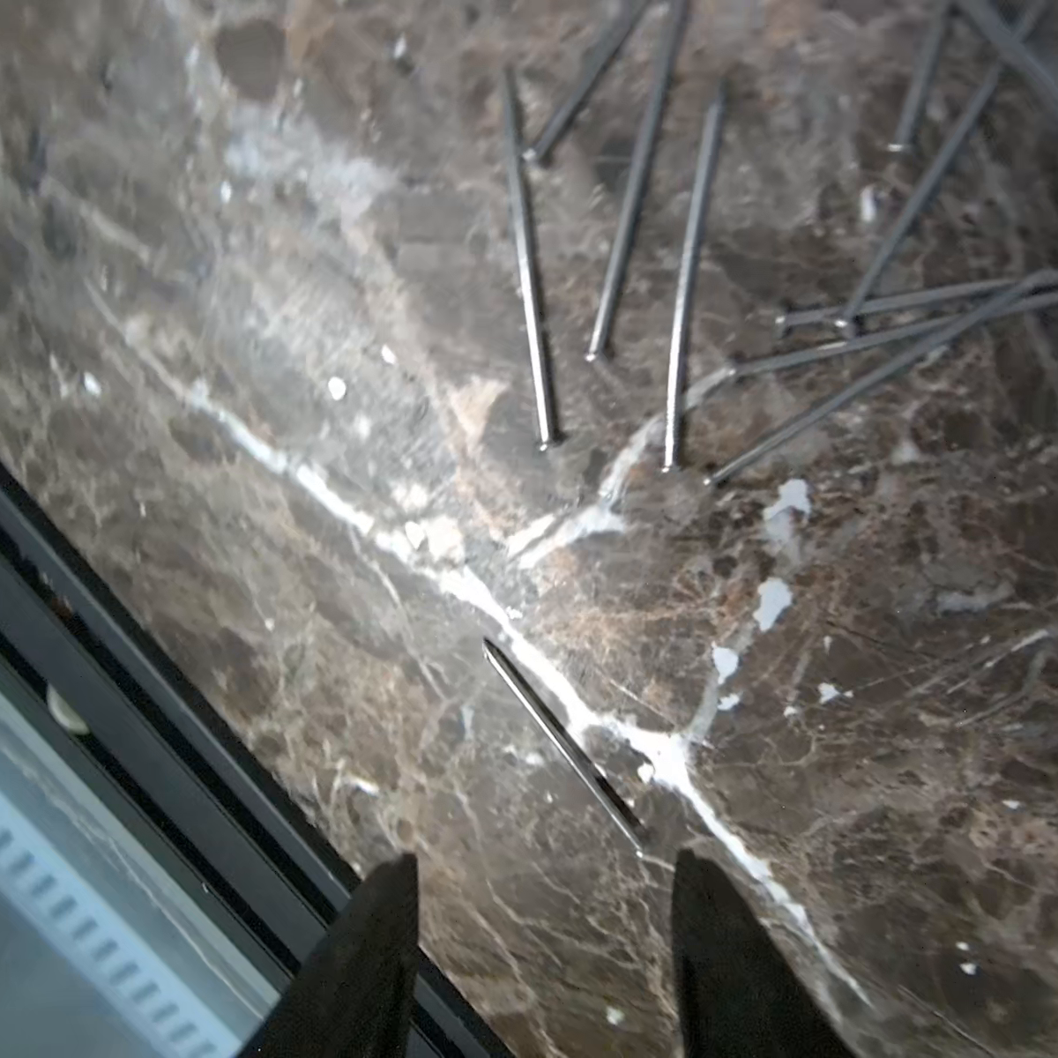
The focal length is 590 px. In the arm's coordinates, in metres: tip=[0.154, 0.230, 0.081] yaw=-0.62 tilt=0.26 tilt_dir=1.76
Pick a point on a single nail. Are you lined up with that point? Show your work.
Single nail: pixel (562, 741)
Where the gripper would land: (591, 664)
Error right in the picture ≈ -0.008 m
Error up in the picture ≈ -0.024 m
Picture right, in the arm's axes = (cos(yaw), sin(yaw)) = (cos(-0.62), sin(-0.62)) = (0.814, -0.581)
Picture up, in the arm's axes = (-sin(yaw), cos(yaw)) = (0.581, 0.814)
Move = error right * picture right + error up * picture up = -0.008 * (0.814, -0.581) + (-0.024) * (0.581, 0.814) = (-0.020, -0.015) m
Goal = tip + move = (0.154, 0.230) + (-0.020, -0.015) = (0.134, 0.215) m
Distance to move = sqrt((-0.020)^2 + (-0.015)^2) = 0.025 m
Lined up (within 0.02 m)? 0.025 >= 0.02, so no
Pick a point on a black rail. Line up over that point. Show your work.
Black rail: pixel (18, 567)
Where the gripper would land: (591, 664)
Error right in the picture ≈ -0.182 m
Error up in the picture ≈ 0.015 m
Picture right, in the arm's axes = (cos(yaw), sin(yaw)) = (cos(-0.62), sin(-0.62)) = (0.814, -0.581)
Picture up, in the arm's axes = (-sin(yaw), cos(yaw)) = (0.581, 0.814)
Move = error right * picture right + error up * picture up = -0.182 * (0.814, -0.581) + 0.015 * (0.581, 0.814) = (-0.139, 0.118) m
Goal = tip + move = (0.154, 0.230) + (-0.139, 0.118) = (0.015, 0.348) m
Distance to move = sqrt((-0.139)^2 + 0.118^2) = 0.182 m
Lined up before the move (within 0.02 m)? 0.182 >= 0.02, so no
